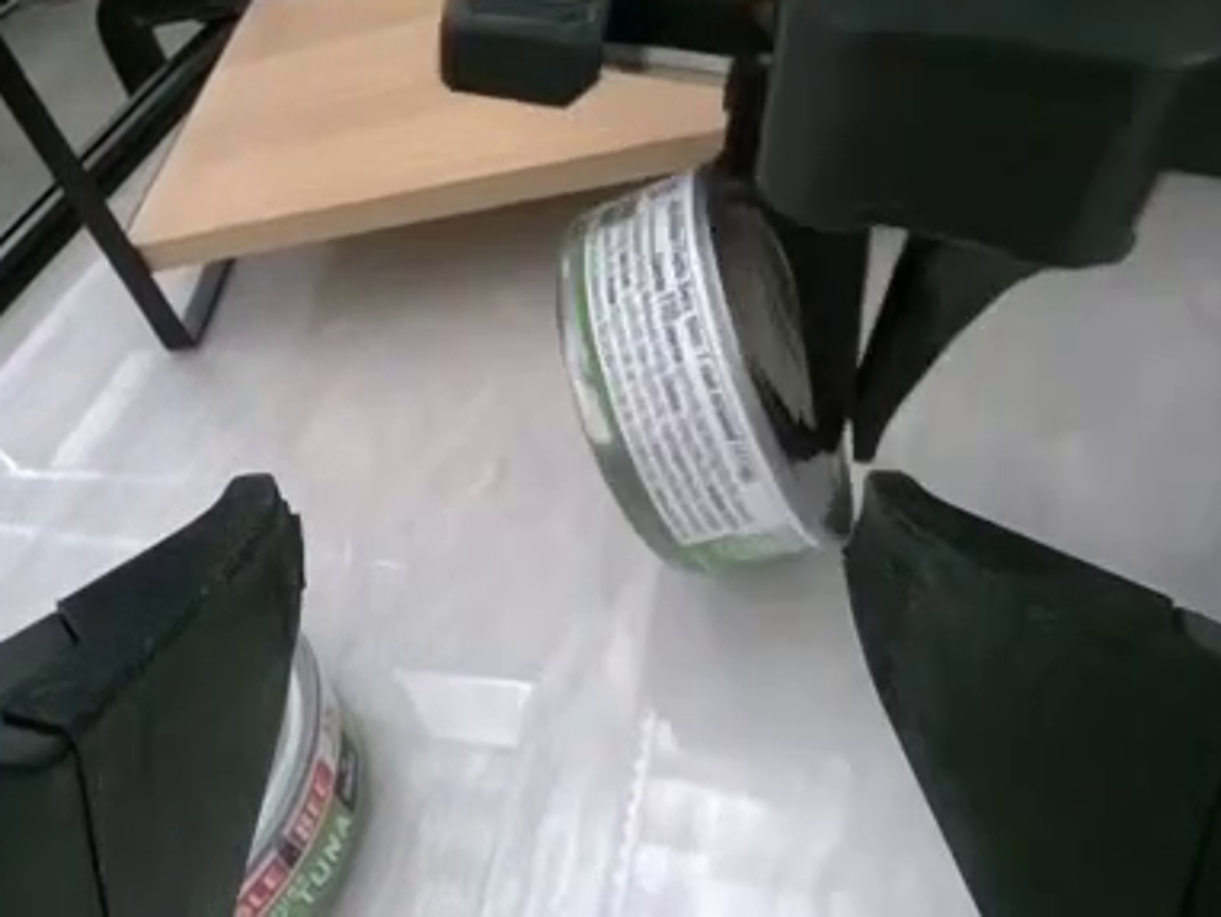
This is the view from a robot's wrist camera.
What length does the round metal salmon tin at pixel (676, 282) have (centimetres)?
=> About 7.3 cm
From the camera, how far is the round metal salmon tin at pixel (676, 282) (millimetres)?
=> About 181 mm
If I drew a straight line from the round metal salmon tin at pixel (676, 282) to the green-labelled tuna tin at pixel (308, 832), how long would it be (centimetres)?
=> About 12.7 cm
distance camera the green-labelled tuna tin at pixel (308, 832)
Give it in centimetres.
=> About 20.1 cm
